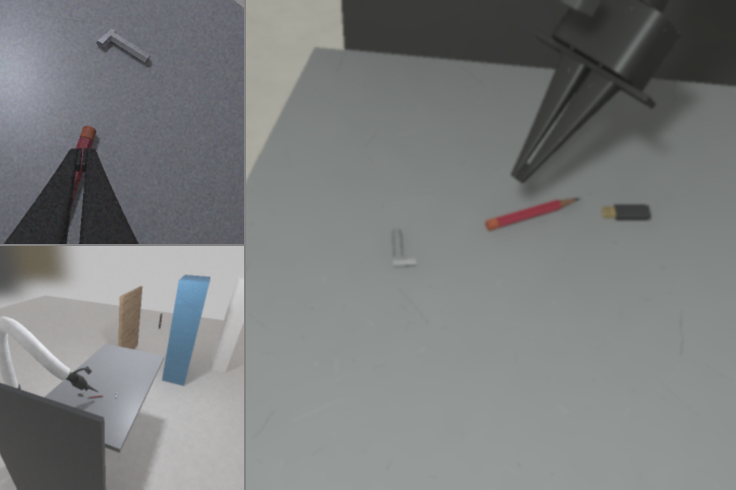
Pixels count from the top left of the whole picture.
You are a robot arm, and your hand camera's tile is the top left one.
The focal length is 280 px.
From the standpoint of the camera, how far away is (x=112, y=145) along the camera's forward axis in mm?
211

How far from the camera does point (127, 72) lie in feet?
0.78

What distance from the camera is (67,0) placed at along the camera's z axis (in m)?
0.26

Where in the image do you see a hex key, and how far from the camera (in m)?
(122, 44), 0.240 m

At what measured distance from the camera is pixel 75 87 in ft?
0.74

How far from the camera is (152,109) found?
0.23 m

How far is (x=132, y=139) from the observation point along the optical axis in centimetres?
21.5
